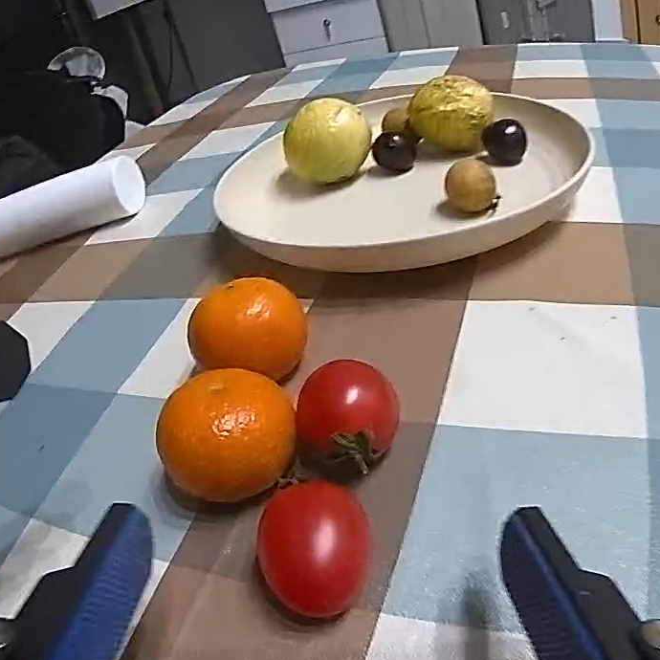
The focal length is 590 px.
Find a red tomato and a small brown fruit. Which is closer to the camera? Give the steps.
Red tomato: pixel (315, 530), depth: about 13.4 cm
Small brown fruit: pixel (469, 181), depth: about 25.2 cm
Compare the depths: 13.4 < 25.2
Closer: red tomato
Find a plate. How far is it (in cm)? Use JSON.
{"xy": [352, 210], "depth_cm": 29.7}
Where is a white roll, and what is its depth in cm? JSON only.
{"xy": [102, 193], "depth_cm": 35.9}
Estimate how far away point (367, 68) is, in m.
0.558
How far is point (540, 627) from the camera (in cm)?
9.1
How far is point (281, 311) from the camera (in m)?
0.199
